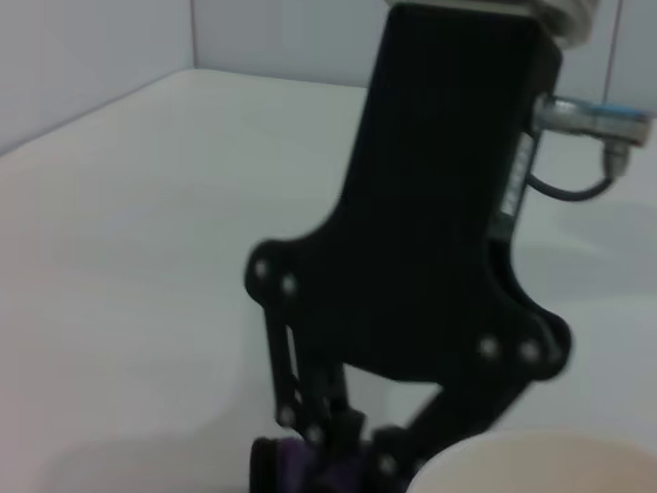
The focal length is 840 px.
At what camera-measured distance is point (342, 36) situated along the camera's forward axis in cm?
78.8

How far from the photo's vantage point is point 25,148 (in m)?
0.611

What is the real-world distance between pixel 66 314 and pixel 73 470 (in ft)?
0.375

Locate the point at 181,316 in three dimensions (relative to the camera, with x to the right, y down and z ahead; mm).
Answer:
(-71, 34, 408)

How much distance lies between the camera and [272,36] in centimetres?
80.6

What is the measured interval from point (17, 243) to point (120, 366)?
14.3 cm

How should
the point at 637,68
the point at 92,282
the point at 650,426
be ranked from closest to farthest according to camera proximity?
the point at 650,426
the point at 92,282
the point at 637,68

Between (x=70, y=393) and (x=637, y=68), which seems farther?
(x=637, y=68)

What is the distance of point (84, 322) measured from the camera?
40.0 centimetres

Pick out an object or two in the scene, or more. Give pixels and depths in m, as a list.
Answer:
- wall (54,22): 0.625 m

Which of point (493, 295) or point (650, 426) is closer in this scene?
point (493, 295)

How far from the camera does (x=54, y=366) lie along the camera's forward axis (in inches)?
14.49

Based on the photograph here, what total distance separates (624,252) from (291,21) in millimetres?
428

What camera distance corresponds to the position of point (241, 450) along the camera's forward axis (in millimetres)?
321

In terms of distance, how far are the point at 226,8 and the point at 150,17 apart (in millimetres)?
85

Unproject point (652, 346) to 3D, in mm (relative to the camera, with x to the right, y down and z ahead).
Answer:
(155, 48, 399)

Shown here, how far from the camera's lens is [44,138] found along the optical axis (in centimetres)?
63.1

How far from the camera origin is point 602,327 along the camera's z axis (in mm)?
413
